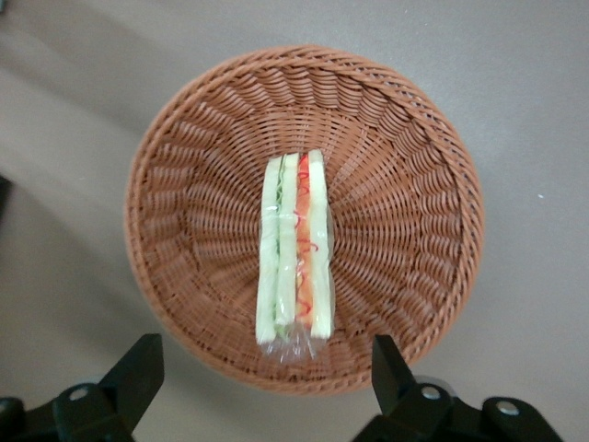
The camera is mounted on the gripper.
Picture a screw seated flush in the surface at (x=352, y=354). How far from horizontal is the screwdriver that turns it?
37 degrees

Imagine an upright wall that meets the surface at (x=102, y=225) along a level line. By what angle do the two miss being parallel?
90 degrees

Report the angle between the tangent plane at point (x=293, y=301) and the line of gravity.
48 degrees

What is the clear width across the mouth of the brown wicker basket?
27.4 centimeters

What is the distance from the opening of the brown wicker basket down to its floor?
4.3 centimeters

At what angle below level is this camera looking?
74 degrees

